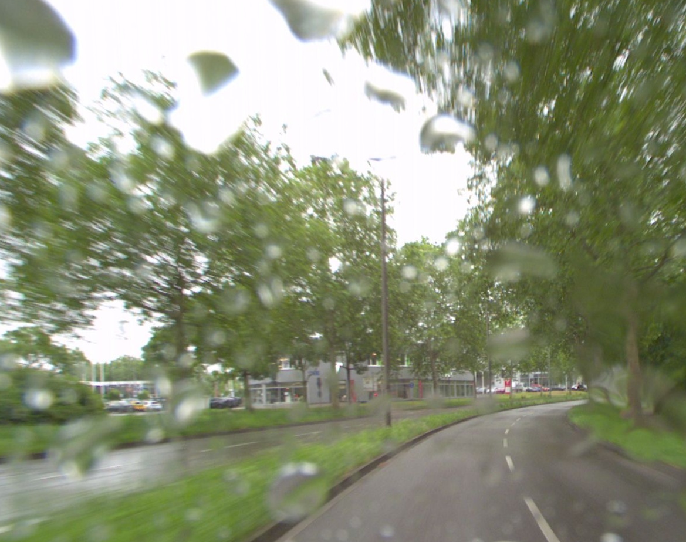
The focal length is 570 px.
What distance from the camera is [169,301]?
95.6 feet

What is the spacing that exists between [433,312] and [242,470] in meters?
53.7

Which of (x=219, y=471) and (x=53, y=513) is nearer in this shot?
(x=53, y=513)

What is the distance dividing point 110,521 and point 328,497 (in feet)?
11.8

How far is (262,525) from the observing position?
5.91 meters

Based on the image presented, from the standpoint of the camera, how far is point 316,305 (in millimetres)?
40322

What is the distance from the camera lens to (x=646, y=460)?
37.4ft

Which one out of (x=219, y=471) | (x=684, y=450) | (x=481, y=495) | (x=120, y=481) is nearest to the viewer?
(x=120, y=481)

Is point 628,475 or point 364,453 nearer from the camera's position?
point 628,475

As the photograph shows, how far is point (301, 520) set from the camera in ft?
22.4

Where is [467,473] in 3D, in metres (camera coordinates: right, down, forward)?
(2.52, 3.98, 10.78)

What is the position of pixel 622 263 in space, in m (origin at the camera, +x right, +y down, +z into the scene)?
(9.16, -0.38, 17.78)

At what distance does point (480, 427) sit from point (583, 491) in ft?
58.9

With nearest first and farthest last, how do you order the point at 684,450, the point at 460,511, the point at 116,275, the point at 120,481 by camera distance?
the point at 120,481 < the point at 460,511 < the point at 684,450 < the point at 116,275

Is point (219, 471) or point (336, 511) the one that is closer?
point (336, 511)

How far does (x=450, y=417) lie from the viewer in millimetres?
29805

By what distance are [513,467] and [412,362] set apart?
187ft

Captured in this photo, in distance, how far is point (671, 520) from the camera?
600cm

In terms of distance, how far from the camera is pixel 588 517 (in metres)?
6.35

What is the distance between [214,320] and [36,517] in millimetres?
25402

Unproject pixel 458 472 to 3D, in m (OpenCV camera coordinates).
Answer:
(2.34, 3.96, 10.81)

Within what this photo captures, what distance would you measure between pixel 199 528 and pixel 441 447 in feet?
39.2

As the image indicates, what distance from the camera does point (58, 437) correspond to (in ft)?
56.5
